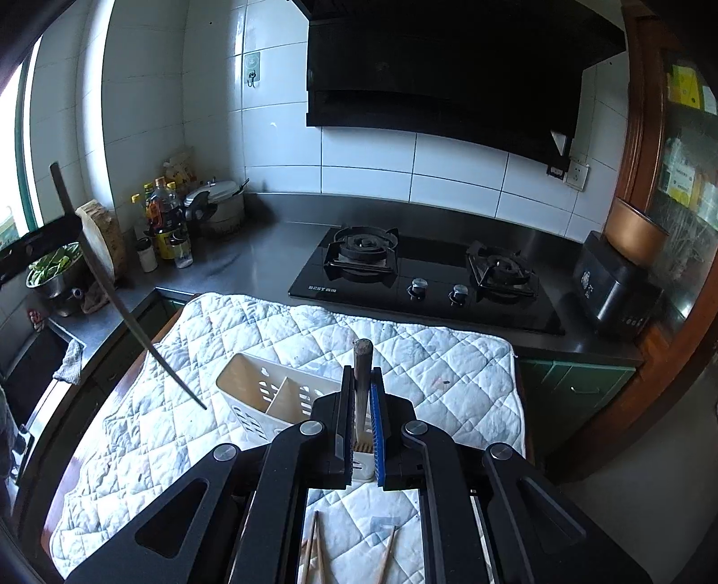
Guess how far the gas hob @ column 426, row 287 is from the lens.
0.685 m.
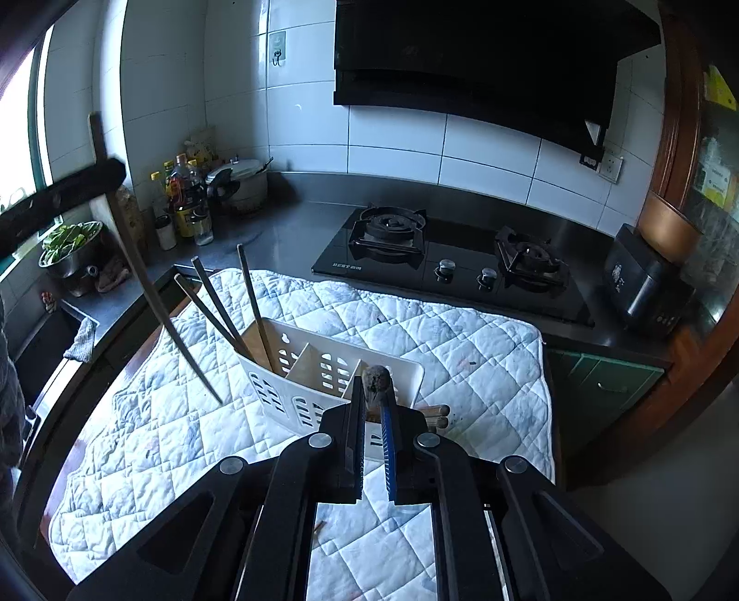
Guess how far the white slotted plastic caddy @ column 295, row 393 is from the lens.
0.265 m.
